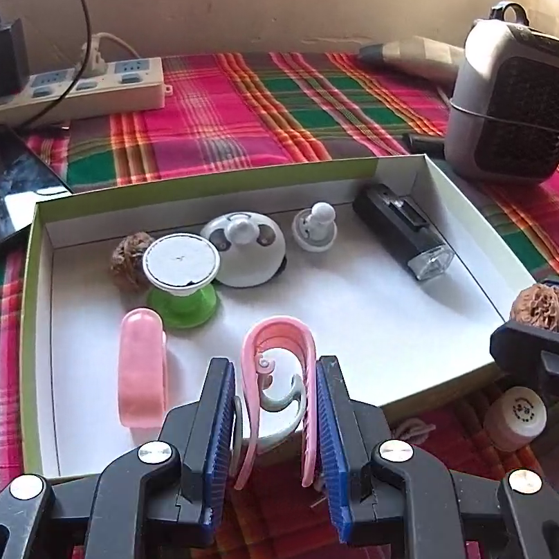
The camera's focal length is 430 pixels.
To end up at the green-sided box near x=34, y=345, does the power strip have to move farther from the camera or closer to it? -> closer
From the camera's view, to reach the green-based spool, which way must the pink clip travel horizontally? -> left
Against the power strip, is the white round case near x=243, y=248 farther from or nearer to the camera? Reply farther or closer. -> closer
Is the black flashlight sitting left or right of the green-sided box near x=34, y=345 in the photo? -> right
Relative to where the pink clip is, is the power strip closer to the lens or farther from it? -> farther
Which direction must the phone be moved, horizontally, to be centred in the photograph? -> right
